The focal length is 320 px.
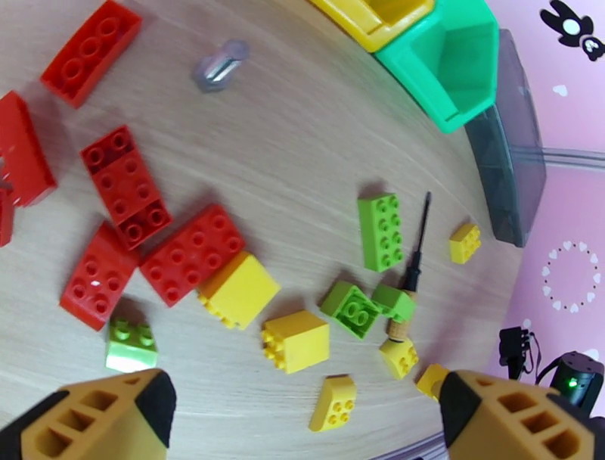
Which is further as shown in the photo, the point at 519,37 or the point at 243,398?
the point at 519,37

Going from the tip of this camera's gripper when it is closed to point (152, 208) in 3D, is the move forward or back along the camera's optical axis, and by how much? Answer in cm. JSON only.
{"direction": "forward", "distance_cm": 7.2}

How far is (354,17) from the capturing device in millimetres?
195

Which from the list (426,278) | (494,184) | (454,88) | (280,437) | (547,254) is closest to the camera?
(280,437)

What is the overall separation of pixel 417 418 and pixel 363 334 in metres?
0.279

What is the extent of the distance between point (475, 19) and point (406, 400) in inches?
20.00

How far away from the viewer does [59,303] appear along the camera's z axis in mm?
147

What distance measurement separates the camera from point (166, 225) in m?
0.168

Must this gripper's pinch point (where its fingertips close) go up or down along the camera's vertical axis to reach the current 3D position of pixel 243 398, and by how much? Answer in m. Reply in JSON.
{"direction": "down", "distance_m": 0.085}

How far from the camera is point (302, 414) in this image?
27.4 centimetres

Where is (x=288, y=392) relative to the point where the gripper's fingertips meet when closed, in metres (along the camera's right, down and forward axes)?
(-0.017, 0.091, 0.170)

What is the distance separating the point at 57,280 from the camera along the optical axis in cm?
14.7

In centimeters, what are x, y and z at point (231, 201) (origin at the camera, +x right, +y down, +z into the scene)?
(-4.9, -2.3, 20.8)

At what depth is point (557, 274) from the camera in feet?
1.819

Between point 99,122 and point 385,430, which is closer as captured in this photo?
point 99,122

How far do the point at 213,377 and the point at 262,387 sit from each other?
0.047m

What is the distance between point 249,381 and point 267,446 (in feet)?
0.293

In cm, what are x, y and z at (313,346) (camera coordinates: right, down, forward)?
(0.6, 8.1, 22.6)

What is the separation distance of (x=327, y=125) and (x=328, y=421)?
0.268m

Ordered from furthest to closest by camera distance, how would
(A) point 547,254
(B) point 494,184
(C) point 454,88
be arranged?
(A) point 547,254, (B) point 494,184, (C) point 454,88

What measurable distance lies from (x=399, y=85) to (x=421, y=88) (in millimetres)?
39

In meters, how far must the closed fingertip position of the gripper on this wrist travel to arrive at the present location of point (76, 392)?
0.073

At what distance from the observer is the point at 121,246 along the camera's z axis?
15.8 centimetres

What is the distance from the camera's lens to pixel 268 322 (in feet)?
0.768

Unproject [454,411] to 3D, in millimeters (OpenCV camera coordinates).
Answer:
(47, 55, 80)

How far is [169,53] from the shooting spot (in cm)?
16.5
